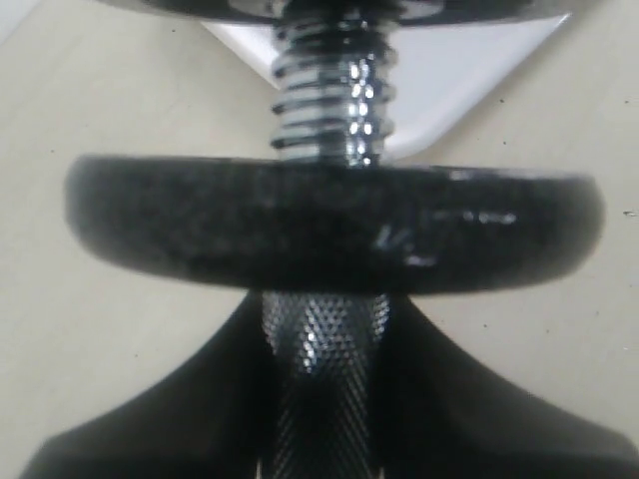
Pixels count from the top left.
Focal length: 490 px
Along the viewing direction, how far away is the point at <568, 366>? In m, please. I'd estimate 0.184 m.
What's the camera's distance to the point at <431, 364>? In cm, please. Roughly 8.3 cm from the viewpoint.
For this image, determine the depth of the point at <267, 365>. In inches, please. 3.7 in or so.
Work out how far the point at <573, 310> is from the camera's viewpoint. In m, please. Maybe 0.190 m.
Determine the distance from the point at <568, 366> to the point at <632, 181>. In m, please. roughly 0.082 m
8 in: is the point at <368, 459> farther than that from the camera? No
